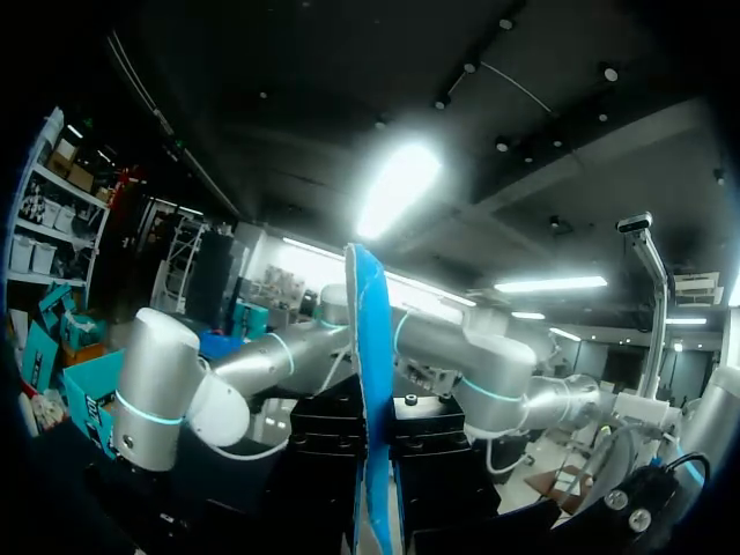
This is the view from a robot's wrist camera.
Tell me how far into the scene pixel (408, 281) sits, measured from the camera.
Estimated at 238.0 inches.
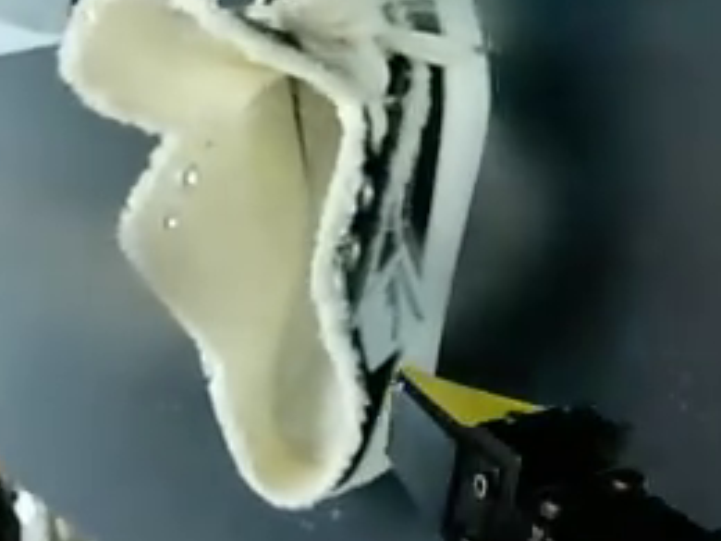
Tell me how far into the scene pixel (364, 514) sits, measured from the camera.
Estimated at 10.7 inches.
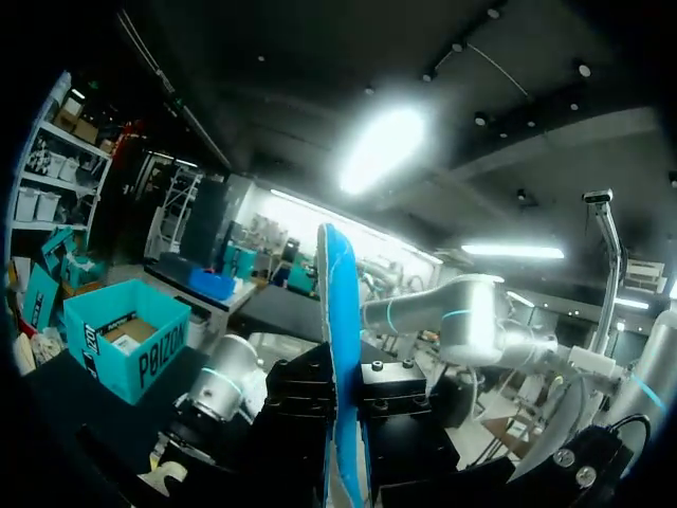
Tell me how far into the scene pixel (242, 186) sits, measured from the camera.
Estimated at 233.8 inches.
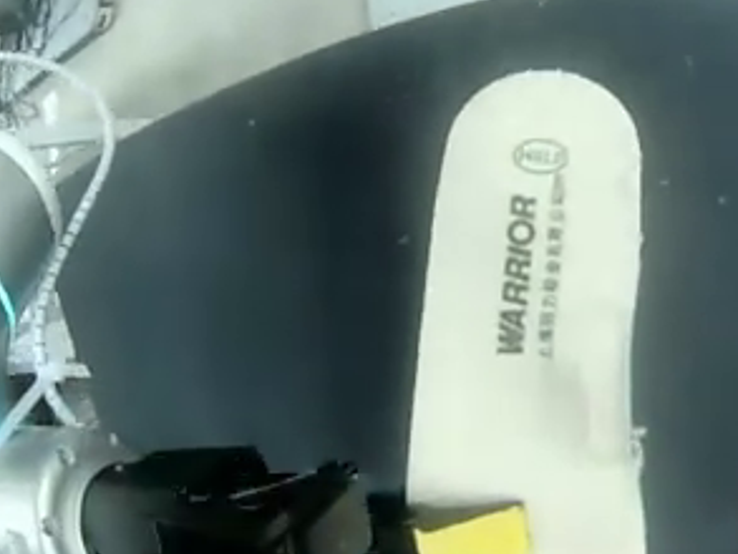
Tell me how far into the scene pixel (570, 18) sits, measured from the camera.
Estimated at 11.0 inches.
